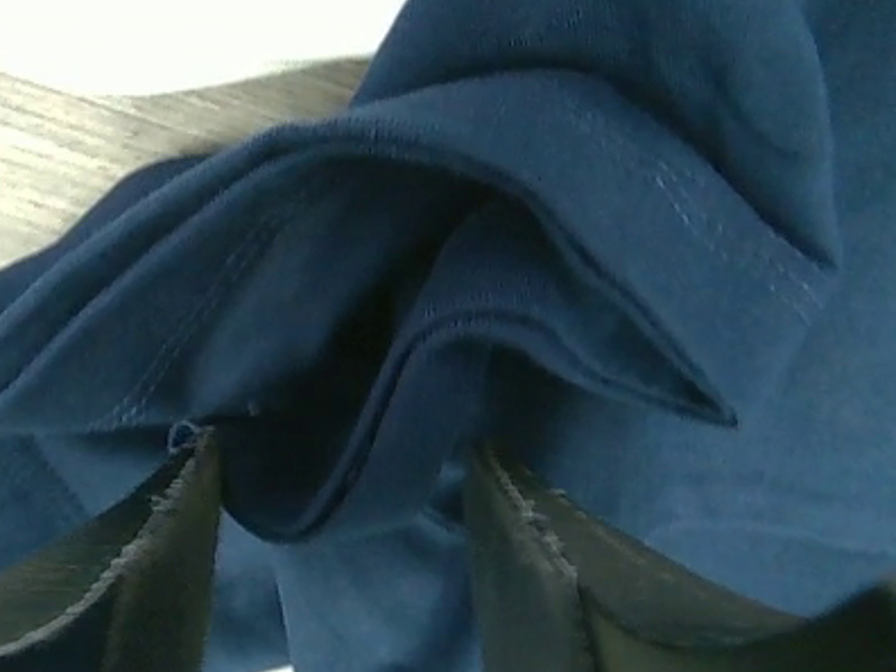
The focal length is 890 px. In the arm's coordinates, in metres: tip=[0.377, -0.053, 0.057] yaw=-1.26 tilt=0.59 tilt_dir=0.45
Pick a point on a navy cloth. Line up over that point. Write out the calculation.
Navy cloth: at (693, 207)
Going straight down, the gripper lands at: (351, 457)
Gap right in the image ~ 0.047 m
Gap up in the image ~ 0.045 m
Image right, in the arm's axes = (cos(yaw), sin(yaw)) = (cos(-1.26), sin(-1.26)) = (0.306, -0.952)
Image up, in the arm's axes = (-sin(yaw), cos(yaw)) = (0.952, 0.306)
Move = gap right * image right + gap up * image up = 0.047 * (0.306, -0.952) + 0.045 * (0.952, 0.306) = (0.057, -0.031) m
Goal = tip + move = (0.377, -0.053) + (0.057, -0.031) = (0.434, -0.084) m
Distance to move = sqrt(0.057**2 + (-0.031)**2) = 0.065 m
Lined up already (within 0.02 m)? 0.065 >= 0.02, so no
